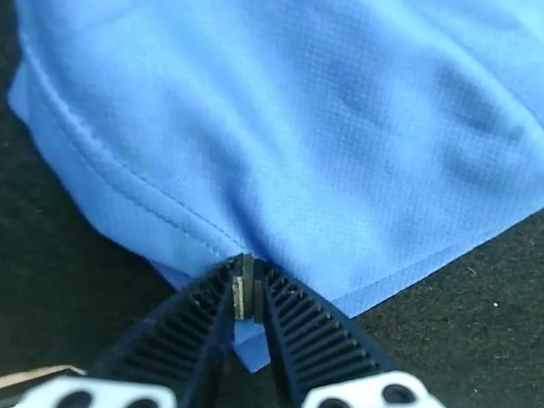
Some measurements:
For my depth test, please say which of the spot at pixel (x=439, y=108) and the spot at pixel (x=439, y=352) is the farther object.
the spot at pixel (x=439, y=352)
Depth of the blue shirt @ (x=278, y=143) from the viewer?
about 12.2 cm
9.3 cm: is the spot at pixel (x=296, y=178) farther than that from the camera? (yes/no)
yes
